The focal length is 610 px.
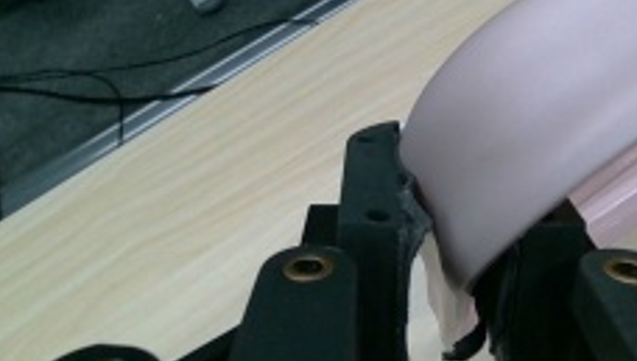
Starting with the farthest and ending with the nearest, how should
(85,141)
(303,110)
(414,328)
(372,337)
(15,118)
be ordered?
(15,118) → (85,141) → (303,110) → (414,328) → (372,337)

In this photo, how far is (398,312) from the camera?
8.3 cm

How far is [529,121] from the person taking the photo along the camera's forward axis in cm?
7.7

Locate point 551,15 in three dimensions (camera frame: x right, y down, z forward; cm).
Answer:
(3.1, -2.2, 7.7)

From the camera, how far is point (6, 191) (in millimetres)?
1355

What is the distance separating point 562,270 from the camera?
80 mm

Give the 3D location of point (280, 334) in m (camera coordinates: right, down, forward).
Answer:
(-0.004, 0.016, 0.064)

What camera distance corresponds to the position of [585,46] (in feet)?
0.24

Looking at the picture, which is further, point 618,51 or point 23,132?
point 23,132

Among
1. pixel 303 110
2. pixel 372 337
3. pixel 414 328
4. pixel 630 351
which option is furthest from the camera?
pixel 303 110

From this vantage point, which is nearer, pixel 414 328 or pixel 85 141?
pixel 414 328

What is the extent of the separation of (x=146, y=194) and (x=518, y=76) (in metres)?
0.39

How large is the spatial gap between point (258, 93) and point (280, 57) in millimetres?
36

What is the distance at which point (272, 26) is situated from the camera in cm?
137.8

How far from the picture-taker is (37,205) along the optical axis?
1.516 feet

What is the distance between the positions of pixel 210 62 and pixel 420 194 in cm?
133.4

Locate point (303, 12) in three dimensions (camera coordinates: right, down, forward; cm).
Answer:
(-3.2, -38.3, 136.9)

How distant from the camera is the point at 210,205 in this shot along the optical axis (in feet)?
1.37

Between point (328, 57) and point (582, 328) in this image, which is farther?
point (328, 57)

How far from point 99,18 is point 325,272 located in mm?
1633

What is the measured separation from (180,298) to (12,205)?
3.569ft

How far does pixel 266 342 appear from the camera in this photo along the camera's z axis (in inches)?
2.49

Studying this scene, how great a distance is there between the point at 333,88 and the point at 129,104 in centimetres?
104.0
